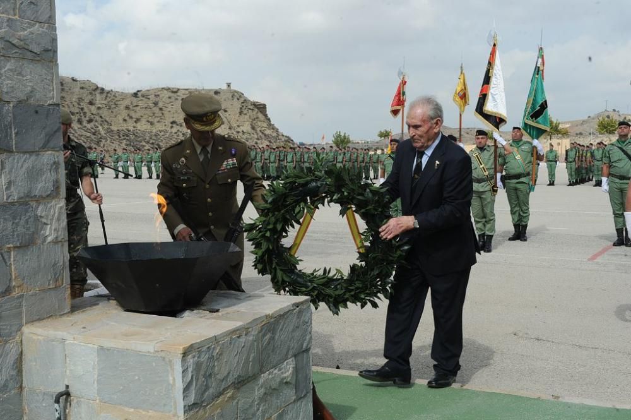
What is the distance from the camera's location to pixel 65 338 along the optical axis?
118 inches

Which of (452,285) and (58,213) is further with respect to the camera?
(452,285)

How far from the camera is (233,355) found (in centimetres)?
300

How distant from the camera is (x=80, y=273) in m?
6.44

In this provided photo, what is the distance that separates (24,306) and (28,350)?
0.66 feet

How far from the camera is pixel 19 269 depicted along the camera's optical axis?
10.4ft

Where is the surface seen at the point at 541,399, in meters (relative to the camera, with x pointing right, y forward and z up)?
(1.45, 4.42, -1.21)

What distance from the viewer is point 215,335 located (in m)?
2.89

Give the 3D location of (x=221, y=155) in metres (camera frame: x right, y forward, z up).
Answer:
(-0.66, 4.79, 0.38)

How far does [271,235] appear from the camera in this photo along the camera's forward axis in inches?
167

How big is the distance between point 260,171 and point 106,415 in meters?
35.0

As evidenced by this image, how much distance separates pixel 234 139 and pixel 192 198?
0.52 metres

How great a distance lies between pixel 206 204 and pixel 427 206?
59.5 inches

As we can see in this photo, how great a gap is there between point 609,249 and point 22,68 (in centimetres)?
975

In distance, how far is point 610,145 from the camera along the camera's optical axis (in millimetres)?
11422

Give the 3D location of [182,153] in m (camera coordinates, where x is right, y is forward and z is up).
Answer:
(-0.92, 4.77, 0.39)

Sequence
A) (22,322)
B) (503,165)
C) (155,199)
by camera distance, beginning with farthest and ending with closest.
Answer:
(503,165)
(155,199)
(22,322)

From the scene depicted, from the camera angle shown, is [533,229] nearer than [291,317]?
No

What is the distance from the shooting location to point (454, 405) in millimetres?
4391

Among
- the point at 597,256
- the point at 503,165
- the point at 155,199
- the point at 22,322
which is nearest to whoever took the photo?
the point at 22,322

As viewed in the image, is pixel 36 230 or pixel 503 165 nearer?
pixel 36 230

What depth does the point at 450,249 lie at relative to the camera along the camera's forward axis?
4.56m

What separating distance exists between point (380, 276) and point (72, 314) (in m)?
1.94
